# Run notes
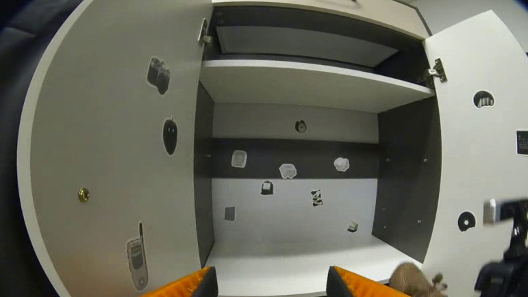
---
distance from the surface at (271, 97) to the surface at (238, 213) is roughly 35.4 cm
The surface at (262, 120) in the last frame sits 59.3 cm from the camera.
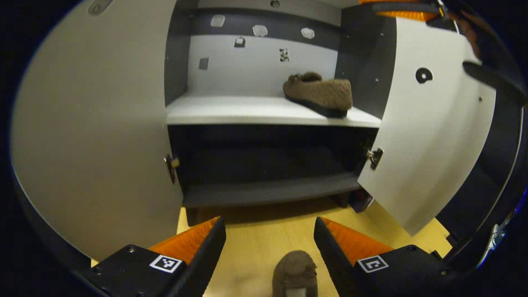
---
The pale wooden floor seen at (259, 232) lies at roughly 40.2 cm from the camera.
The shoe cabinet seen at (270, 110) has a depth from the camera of 32.9 cm.
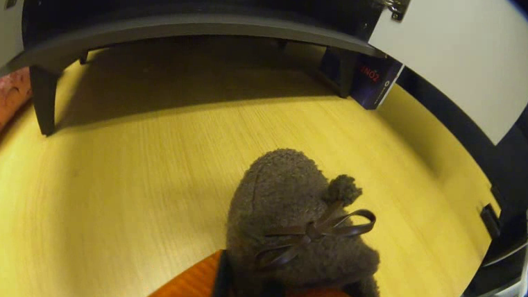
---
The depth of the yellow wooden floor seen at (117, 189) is 17.1 cm.
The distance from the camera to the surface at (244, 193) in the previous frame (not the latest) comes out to 36.4 cm.
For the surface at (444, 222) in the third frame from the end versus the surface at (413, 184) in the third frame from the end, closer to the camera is the surface at (444, 222) in the third frame from the end.
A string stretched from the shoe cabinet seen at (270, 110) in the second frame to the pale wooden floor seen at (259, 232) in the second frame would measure 33.2 cm.
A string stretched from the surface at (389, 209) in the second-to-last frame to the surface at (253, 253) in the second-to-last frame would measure 33.5 cm.
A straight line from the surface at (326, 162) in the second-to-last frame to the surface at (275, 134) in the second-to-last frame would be 19.6 cm long.
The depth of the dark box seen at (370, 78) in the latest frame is 35.4 cm.
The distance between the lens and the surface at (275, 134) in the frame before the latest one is 57.5 cm.
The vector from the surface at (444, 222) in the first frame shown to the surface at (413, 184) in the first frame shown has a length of 15.0 cm.
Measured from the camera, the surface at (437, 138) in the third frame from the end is 34.9 cm away.
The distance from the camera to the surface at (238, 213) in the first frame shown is 56.0 cm.
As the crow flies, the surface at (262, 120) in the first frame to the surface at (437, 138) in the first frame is 43.8 cm.
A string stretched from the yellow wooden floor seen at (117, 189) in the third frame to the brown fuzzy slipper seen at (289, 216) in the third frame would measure 16.1 cm.
